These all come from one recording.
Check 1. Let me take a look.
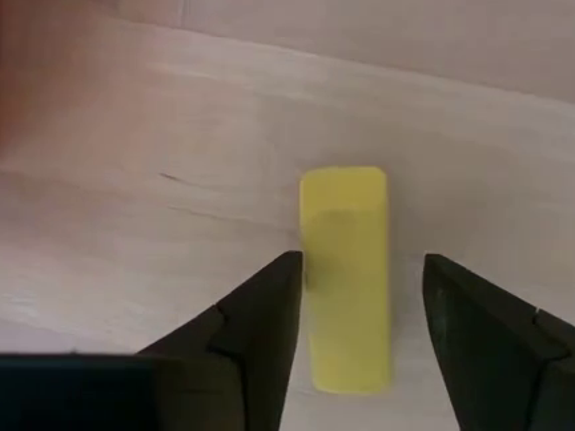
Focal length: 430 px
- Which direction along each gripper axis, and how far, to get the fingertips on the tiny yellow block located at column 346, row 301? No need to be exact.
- Left: 4 millimetres; down: 6 millimetres; back: 4 millimetres
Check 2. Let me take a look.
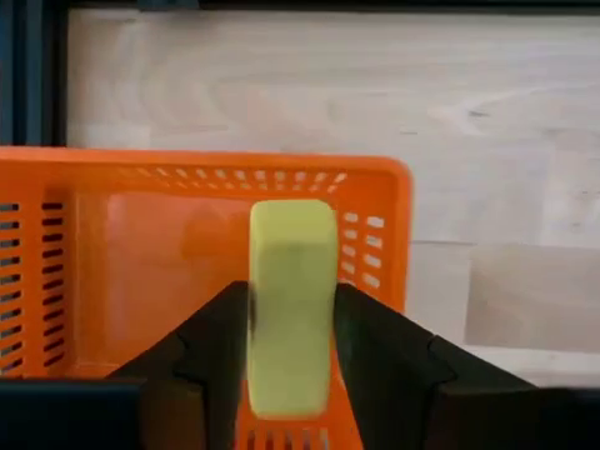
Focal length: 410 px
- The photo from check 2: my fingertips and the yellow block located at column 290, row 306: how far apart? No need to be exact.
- 6 millimetres
